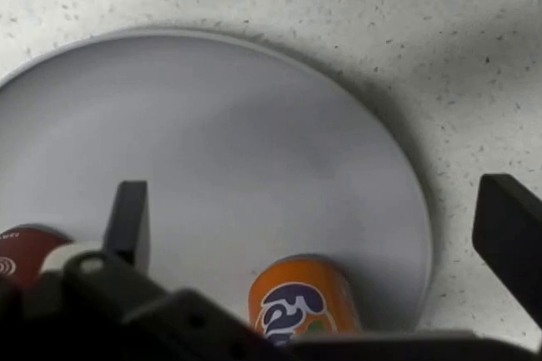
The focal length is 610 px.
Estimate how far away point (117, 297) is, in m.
0.101
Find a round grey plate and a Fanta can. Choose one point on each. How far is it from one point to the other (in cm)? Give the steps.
Round grey plate: at (183, 109), depth ≈ 29.5 cm
Fanta can: at (302, 305), depth ≈ 29.2 cm
Gap across the image ≈ 11.0 cm
Depth gap = 29.5 − 29.2 = 0.3 cm
Straight-line distance = √(gap across the image² + depth gap²) = √(11.0² + 0.3²) = 11.0 cm
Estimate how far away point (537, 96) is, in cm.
28.5
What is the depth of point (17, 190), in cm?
31.9
